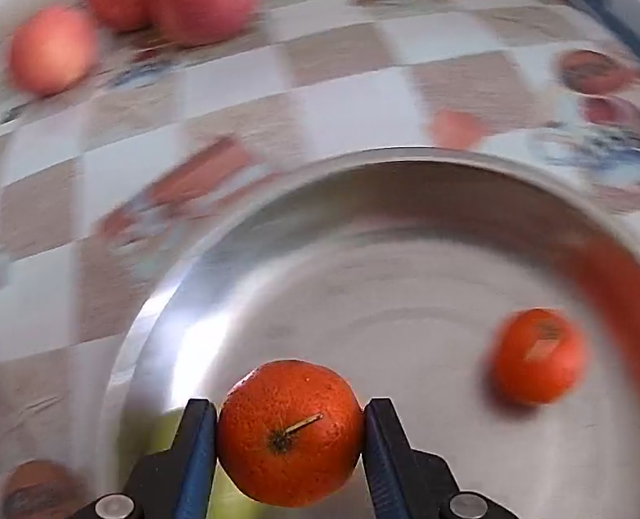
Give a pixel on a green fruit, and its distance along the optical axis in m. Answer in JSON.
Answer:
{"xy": [230, 512], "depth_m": 0.147}

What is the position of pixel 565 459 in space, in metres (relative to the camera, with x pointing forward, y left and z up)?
(0.166, -0.096, -0.075)

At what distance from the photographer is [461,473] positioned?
17.1cm

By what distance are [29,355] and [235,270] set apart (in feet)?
0.390

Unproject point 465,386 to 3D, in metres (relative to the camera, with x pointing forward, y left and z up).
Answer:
(0.188, -0.058, -0.049)

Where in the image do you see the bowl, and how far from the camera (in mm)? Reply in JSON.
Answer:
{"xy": [369, 296], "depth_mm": 213}

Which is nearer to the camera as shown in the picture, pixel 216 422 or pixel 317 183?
pixel 216 422

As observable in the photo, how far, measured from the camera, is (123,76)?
1.054 ft

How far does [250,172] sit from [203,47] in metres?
0.137

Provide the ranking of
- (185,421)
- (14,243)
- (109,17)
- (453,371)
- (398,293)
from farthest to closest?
(109,17) → (14,243) → (398,293) → (453,371) → (185,421)

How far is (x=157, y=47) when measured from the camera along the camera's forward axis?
1.114 feet

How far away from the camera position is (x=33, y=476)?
187mm

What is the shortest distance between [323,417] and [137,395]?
0.322 feet

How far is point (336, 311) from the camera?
0.694ft

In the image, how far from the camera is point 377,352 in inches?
7.88

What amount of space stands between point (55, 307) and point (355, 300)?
0.152 metres

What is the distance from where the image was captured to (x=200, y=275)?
0.200 metres

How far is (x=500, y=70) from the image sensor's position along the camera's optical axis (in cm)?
26.3

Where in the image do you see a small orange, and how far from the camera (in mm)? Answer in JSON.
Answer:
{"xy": [538, 353], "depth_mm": 160}

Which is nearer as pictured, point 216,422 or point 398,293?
point 216,422
